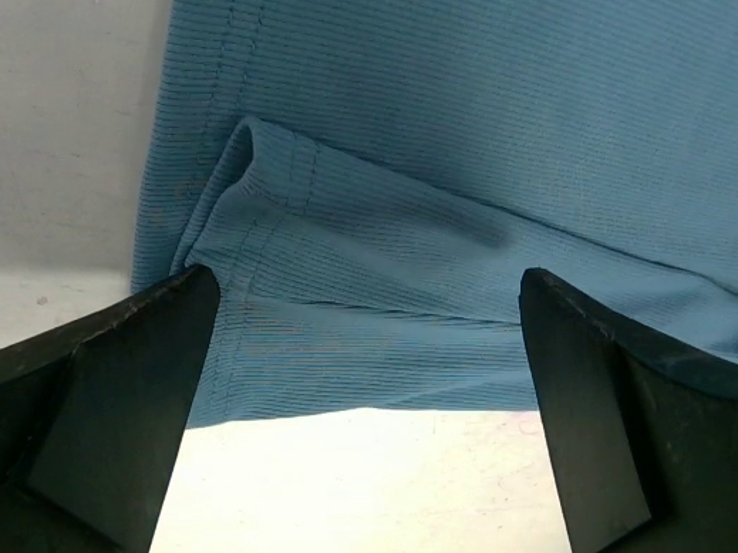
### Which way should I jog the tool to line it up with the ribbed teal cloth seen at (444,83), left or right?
right

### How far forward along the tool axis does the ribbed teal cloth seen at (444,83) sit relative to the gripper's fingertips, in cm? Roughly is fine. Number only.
3

